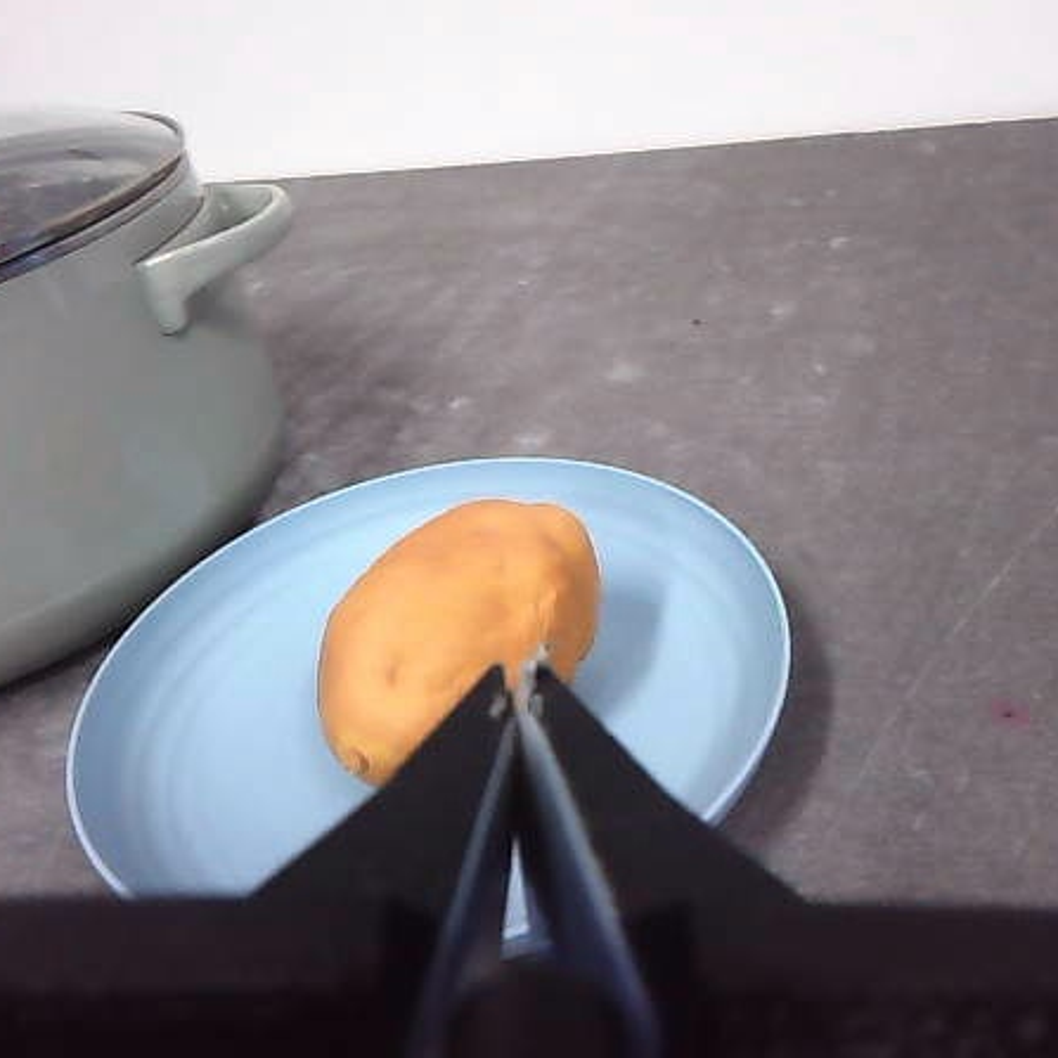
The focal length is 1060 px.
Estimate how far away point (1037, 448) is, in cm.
37.6
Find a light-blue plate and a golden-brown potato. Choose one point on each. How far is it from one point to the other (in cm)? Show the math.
Light-blue plate: pixel (204, 730), depth ≈ 31.6 cm
Golden-brown potato: pixel (460, 626), depth ≈ 26.4 cm
Offset across the image ≈ 8.7 cm
Depth offset = 31.6 - 26.4 = 5.2 cm
Distance = √(offset across the image² + depth offset²) = √(8.7² + 5.2²) = 10.1 cm
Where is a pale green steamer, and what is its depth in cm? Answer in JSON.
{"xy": [3, 491], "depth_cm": 31.2}
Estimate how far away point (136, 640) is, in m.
0.331
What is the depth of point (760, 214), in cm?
62.2
